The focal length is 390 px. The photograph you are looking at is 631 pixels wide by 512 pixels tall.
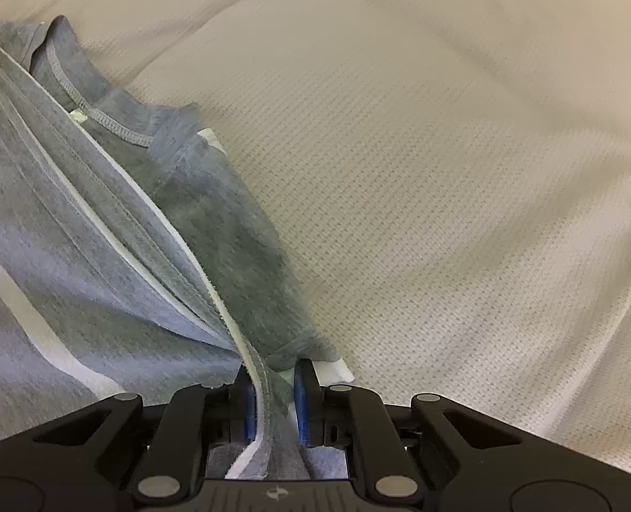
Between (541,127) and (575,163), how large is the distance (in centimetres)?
2.5

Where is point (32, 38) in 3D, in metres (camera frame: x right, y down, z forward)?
(-0.180, -0.150, 0.187)

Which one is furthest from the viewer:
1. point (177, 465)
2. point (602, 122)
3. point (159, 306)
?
point (602, 122)

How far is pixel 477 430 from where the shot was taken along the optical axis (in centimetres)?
7.4

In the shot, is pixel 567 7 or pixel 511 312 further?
pixel 567 7

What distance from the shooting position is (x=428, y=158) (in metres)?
0.176

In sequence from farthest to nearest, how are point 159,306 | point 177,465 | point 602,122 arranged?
point 602,122 → point 159,306 → point 177,465

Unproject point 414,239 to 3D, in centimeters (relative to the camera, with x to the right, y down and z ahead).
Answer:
(4.2, -0.7, 16.6)

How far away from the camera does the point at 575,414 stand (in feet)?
0.462

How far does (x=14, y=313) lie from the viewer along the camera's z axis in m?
0.142

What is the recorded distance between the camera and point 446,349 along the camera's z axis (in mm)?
154

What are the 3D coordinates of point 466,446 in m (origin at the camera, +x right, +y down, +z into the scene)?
(0.028, 0.034, 0.064)

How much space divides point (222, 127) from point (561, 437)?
21.1cm

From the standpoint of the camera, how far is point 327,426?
3.63 inches

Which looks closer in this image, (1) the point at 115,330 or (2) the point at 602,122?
(1) the point at 115,330

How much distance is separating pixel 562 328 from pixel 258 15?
227 millimetres

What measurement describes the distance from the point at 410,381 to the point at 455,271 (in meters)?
0.049

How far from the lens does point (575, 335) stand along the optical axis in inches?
5.96

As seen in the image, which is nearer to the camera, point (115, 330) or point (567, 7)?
point (115, 330)

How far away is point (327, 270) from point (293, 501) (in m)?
0.116

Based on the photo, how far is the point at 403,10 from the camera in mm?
202

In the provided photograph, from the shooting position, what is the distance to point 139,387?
13.3 centimetres

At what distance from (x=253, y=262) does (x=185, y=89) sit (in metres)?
0.110
